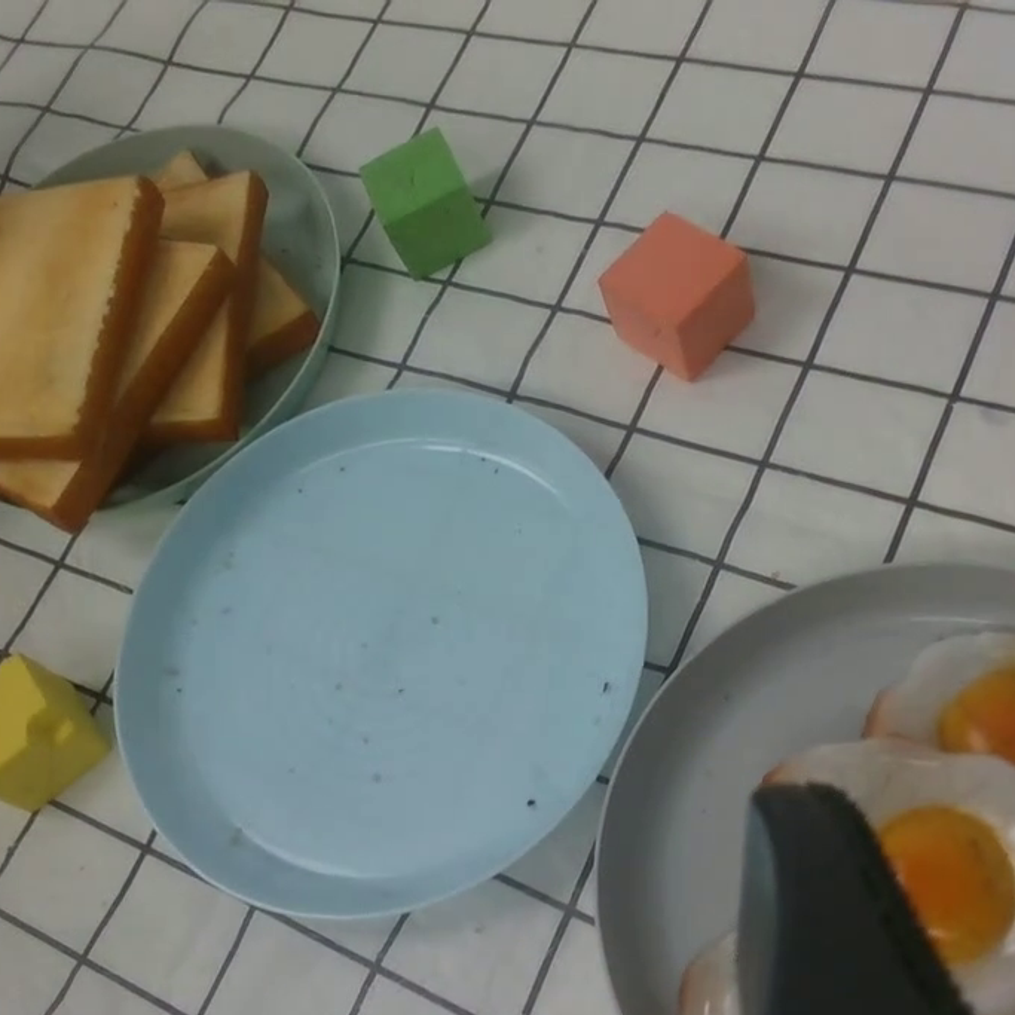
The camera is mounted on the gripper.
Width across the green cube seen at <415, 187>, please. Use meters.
0.035 m
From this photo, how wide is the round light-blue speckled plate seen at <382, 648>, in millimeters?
187 mm
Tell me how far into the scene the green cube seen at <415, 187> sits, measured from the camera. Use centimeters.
50.6 cm
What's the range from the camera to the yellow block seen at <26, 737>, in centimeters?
45.5 cm
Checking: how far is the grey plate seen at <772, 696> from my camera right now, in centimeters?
40.9 cm
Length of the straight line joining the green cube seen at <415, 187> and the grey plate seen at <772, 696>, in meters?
0.233 m
